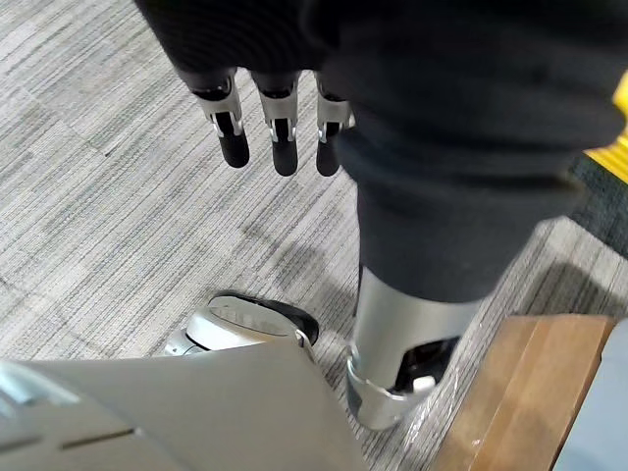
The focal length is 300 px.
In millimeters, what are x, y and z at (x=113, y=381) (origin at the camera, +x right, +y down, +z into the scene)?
(-74, 48, 104)

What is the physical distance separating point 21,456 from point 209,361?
0.072m

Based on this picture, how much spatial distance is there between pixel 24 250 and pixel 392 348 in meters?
0.677

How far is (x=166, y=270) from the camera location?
1.673ft

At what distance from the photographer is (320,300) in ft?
1.680

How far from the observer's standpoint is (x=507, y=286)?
0.535 m

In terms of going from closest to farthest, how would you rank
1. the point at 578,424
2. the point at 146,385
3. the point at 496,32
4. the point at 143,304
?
1. the point at 496,32
2. the point at 146,385
3. the point at 578,424
4. the point at 143,304

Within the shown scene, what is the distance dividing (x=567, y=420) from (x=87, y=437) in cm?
46.0

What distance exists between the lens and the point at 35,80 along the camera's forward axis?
0.576 meters

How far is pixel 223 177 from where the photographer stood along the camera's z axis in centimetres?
56.0

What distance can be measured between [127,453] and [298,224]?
0.472m

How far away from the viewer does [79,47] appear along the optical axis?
1.982 ft

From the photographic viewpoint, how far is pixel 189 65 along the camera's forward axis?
78 mm

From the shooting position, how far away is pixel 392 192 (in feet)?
0.186

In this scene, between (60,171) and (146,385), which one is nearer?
(146,385)

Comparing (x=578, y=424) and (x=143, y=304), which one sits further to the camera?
(x=143, y=304)

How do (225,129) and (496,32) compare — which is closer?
(496,32)

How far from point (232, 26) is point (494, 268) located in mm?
73

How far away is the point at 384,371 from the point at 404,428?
1.493 feet

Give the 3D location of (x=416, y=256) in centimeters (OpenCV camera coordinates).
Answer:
(2.0, 0.3, 6.3)

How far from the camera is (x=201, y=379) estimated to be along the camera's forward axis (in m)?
0.128

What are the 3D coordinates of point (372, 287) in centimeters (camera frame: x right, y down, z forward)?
(1.3, 1.1, 7.6)

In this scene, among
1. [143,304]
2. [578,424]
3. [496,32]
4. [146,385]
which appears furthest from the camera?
[143,304]
